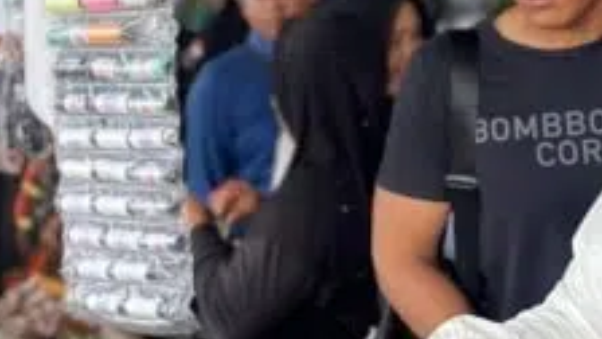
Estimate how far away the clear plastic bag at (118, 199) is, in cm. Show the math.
Endpoints: (56, 200), (179, 203)
Real size ≈ 21.6 cm
Apparent size = √((179 - 56)² + (203 - 200)²) = 123 px
Focal length ≈ 1360 px
Depth = focal length × real size / apparent size = 1360 × 21.6 / 123 = 238.8 cm
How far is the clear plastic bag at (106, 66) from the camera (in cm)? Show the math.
Endpoints: (53, 66), (174, 66)
Real size ≈ 21.0 cm
Apparent size = 174 - 53 = 121 px
Depth = focal length × real size / apparent size = 1360 × 21.0 / 121 = 236.0 cm
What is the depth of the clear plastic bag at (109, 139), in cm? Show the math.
Endpoints: (55, 137), (179, 137)
Real size ≈ 21.6 cm
Apparent size = 179 - 55 = 124 px
Depth = focal length × real size / apparent size = 1360 × 21.6 / 124 = 236.9 cm
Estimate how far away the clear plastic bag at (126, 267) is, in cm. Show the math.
Endpoints: (62, 266), (190, 271)
Real size ≈ 22.8 cm
Apparent size = √((190 - 62)² + (271 - 266)²) = 128 px
Depth = focal length × real size / apparent size = 1360 × 22.8 / 128 = 242.2 cm
